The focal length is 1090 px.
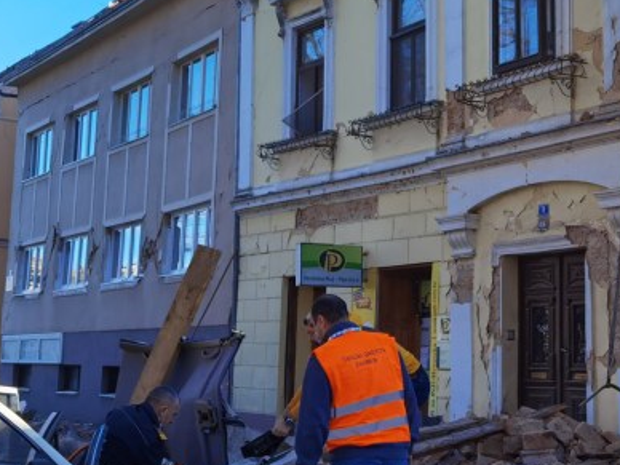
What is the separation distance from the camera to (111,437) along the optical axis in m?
7.54

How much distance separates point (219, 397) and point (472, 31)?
511 cm

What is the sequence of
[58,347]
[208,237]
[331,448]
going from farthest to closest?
1. [58,347]
2. [208,237]
3. [331,448]

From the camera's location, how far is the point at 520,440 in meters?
10.1

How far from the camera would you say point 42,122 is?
25.6 m

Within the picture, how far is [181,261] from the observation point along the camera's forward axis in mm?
19027

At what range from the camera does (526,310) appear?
39.2ft

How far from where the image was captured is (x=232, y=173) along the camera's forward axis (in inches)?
684

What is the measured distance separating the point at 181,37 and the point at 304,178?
5340 millimetres

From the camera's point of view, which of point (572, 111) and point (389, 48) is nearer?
point (572, 111)

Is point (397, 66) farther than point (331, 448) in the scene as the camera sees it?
Yes

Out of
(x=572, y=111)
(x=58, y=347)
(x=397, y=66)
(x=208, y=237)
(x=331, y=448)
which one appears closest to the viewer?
(x=331, y=448)

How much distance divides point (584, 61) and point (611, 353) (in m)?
3.02

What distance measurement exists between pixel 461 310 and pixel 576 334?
164 cm

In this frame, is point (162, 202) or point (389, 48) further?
point (162, 202)

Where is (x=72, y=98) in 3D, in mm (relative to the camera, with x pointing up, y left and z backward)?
(2881, 5021, -24183)

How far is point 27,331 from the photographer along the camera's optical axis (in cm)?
2479

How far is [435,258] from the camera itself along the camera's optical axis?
12957 mm

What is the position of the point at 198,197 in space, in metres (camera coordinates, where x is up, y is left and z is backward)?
(0.58, 1.79, -18.29)

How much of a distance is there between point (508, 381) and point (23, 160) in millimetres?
17623

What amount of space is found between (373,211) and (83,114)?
37.4 ft

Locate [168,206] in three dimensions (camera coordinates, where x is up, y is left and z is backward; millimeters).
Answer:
(443, 2397, -19240)

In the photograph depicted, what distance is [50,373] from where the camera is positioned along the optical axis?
23285 millimetres
